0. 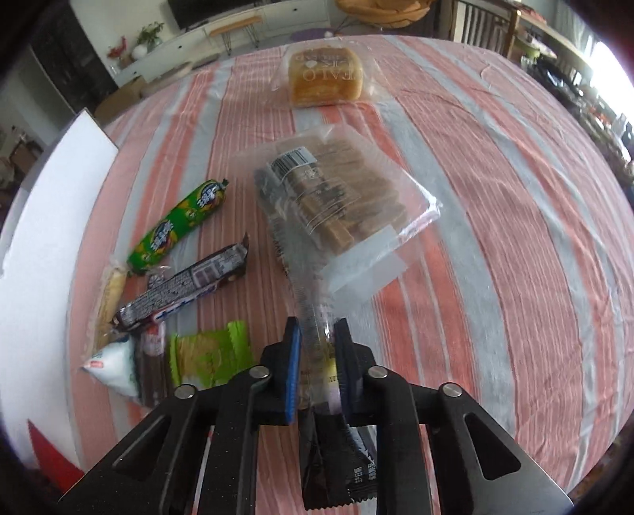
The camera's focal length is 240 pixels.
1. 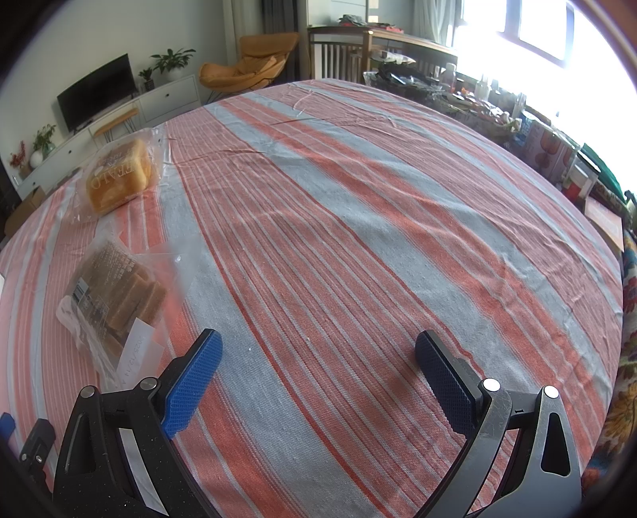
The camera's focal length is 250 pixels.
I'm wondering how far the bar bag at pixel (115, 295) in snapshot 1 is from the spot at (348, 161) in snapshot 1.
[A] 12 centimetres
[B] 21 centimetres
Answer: [B]
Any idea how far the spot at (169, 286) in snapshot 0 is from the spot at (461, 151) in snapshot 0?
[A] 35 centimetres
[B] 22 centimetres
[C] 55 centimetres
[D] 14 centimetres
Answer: [B]
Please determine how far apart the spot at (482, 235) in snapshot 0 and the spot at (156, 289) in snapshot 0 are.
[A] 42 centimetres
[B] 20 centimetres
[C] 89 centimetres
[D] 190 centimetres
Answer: [B]
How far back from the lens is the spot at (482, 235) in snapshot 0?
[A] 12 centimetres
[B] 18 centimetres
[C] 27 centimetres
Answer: [A]
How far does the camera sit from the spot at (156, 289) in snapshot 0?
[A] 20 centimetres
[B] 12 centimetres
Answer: [B]
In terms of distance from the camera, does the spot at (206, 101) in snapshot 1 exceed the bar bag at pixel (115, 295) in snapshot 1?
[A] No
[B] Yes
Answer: [B]
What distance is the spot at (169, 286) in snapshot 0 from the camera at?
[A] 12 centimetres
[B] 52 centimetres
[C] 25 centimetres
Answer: [A]
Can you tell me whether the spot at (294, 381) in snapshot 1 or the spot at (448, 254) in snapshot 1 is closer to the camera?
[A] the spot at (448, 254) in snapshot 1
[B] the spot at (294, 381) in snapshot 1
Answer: [B]
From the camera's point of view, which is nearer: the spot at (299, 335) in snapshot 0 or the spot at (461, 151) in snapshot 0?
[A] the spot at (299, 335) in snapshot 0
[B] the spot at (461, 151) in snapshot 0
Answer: [A]
